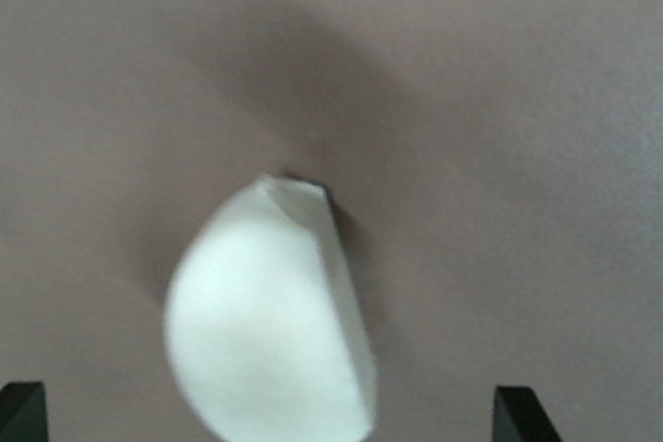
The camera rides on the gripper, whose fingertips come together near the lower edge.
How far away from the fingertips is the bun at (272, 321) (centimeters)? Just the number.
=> 2.3
